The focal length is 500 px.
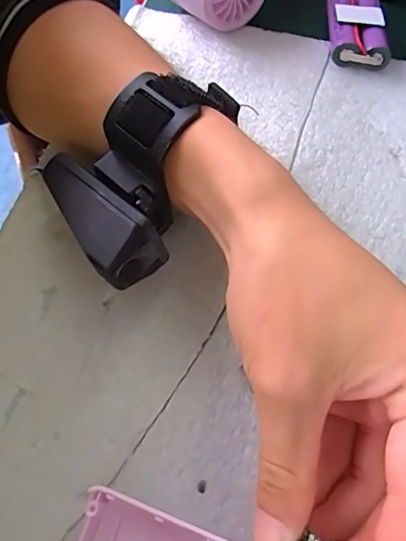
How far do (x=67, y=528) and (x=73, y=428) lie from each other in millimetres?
35

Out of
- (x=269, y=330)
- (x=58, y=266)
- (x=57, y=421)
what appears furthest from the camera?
(x=58, y=266)

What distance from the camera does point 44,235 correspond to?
0.264 meters

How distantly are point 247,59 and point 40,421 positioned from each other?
22.7 centimetres

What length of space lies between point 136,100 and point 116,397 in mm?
129

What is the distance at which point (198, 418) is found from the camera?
9.06 inches

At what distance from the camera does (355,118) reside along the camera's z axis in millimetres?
279

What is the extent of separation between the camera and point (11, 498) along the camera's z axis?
0.221 meters

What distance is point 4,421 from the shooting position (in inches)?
9.11

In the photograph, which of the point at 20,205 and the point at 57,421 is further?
the point at 20,205

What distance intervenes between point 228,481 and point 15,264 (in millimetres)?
141

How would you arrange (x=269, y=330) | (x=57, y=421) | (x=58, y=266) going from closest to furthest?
1. (x=269, y=330)
2. (x=57, y=421)
3. (x=58, y=266)

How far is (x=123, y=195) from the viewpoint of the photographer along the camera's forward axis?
0.718ft

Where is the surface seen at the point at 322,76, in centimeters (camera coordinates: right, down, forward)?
(7.4, -12.1, 29.1)

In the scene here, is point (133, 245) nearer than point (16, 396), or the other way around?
point (133, 245)

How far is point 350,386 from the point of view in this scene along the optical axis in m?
0.160

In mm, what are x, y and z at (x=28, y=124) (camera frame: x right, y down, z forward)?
(-95, -80, 271)

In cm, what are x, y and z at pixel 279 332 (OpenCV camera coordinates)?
(2.5, 1.9, 16.2)

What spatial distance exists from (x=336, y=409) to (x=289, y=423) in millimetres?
39

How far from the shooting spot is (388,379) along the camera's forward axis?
0.153 meters

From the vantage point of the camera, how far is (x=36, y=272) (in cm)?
25.6

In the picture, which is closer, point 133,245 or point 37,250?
point 133,245
